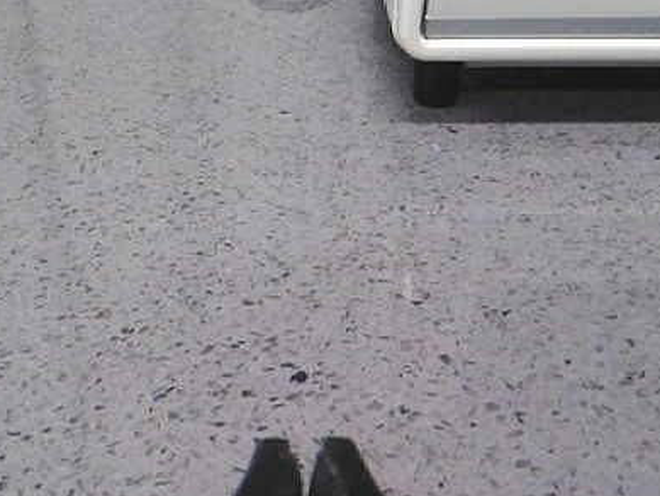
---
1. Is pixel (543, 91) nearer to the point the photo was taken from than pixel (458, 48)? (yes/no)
No
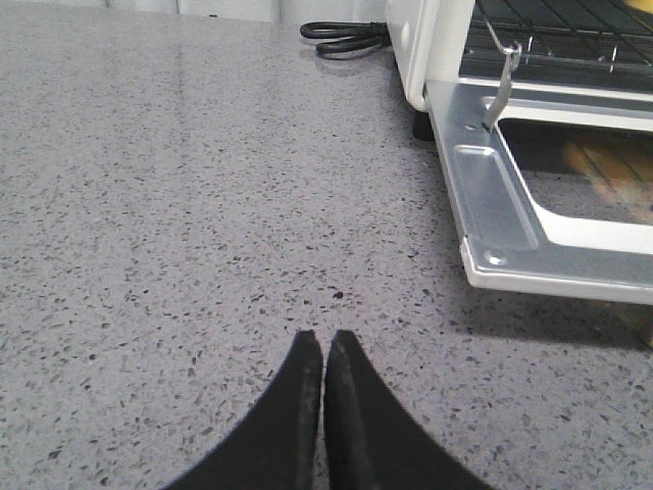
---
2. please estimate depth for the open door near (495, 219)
Approx. 18.5 centimeters
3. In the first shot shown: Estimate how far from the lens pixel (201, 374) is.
Approx. 19.8 centimeters
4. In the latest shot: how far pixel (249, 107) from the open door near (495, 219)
Approx. 21.5 centimeters
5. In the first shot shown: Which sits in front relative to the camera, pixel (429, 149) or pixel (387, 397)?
Pixel (387, 397)
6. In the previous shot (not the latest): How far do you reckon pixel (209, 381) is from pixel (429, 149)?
Approx. 13.5 centimeters
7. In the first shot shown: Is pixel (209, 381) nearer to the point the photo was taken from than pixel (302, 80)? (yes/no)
Yes
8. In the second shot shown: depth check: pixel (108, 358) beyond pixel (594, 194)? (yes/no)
No
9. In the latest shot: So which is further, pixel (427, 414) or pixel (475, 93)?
Pixel (475, 93)
